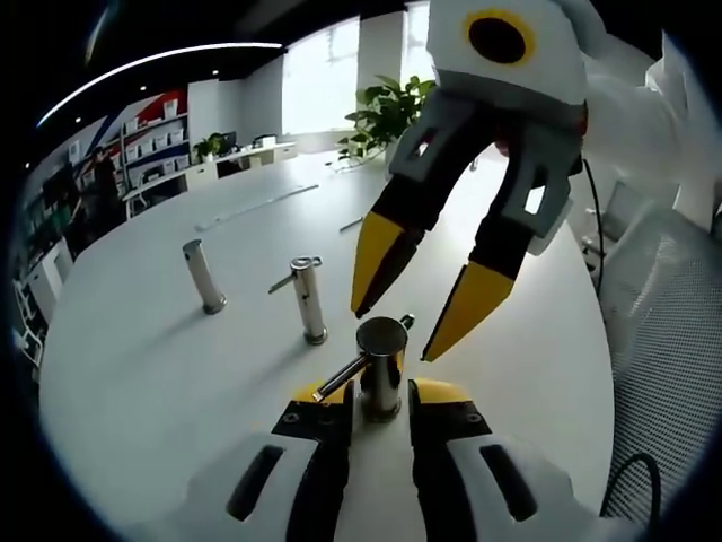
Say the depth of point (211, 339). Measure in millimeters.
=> 154
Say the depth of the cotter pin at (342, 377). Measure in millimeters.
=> 82
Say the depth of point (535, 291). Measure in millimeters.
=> 214
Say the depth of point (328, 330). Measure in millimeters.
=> 173
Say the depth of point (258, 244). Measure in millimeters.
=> 284
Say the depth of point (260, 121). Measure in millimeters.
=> 3533
